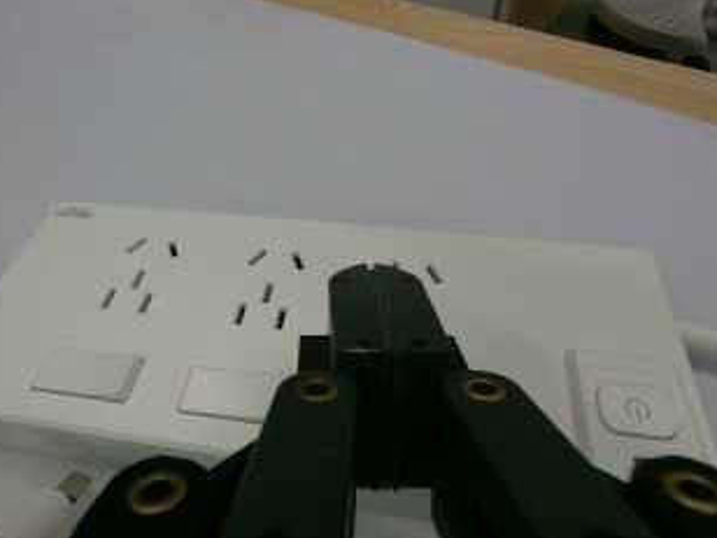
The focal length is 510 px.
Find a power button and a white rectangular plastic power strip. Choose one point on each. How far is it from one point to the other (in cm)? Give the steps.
Power button: pixel (634, 406), depth ~ 12.6 cm
White rectangular plastic power strip: pixel (117, 362), depth ~ 14.3 cm
Offset across the image ~ 13.6 cm
Depth offset = 14.3 - 12.6 = 1.7 cm
Total distance = sqrt(offset across the image**2 + depth offset**2) = sqrt(13.6**2 + 1.7**2) = 13.7 cm
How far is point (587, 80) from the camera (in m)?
0.312
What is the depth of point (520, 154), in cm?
23.5
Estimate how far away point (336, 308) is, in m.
0.090
